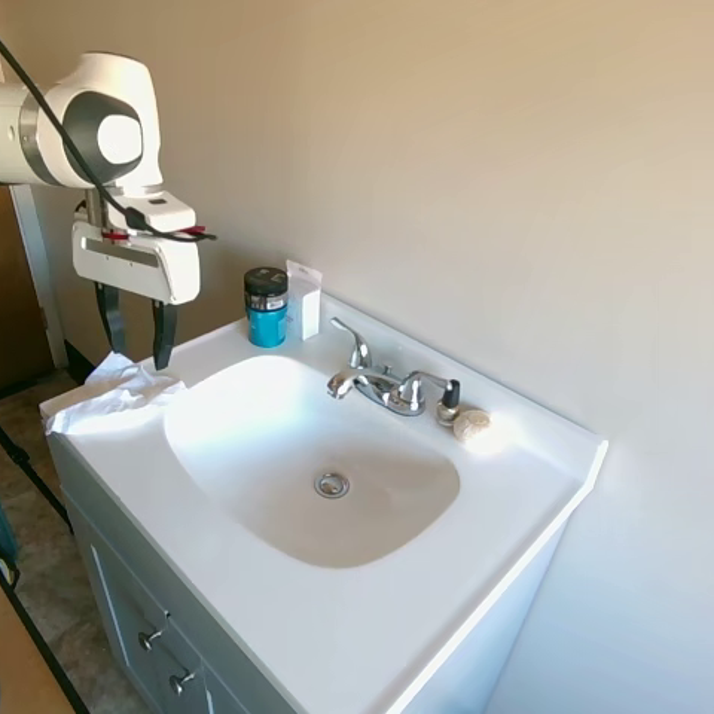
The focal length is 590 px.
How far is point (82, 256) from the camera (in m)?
0.737
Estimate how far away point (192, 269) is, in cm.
65.9
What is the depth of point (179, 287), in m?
0.648
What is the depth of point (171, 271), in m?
0.638
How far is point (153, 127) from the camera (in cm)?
64.0
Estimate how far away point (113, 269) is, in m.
0.706
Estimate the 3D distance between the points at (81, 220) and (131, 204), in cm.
12.1
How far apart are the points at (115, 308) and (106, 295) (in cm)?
2.1
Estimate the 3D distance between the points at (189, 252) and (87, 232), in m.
0.155
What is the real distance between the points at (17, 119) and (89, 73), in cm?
8.6
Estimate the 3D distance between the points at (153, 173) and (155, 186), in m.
0.014
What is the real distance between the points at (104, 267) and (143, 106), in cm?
19.6
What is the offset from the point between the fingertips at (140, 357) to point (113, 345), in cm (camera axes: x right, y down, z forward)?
-3.8, -1.5, 1.1
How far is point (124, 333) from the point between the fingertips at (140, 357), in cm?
4.6
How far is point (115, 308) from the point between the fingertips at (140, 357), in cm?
7.1
